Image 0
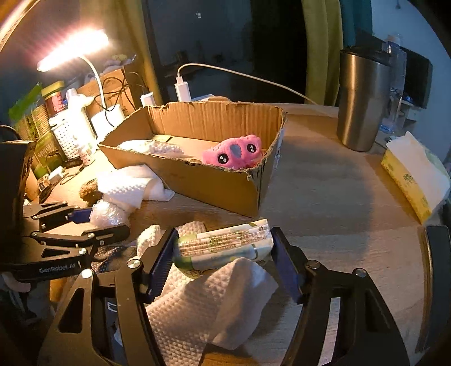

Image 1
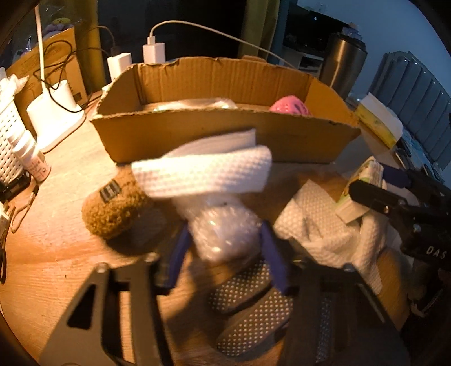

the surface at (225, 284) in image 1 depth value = 4.1 inches
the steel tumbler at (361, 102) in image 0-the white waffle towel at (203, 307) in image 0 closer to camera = the white waffle towel
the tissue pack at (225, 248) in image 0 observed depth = 3.9 inches
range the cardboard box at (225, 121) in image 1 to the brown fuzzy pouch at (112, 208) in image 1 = 4.0 inches
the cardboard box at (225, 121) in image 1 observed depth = 4.7 inches
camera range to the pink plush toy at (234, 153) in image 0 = 7.6 inches
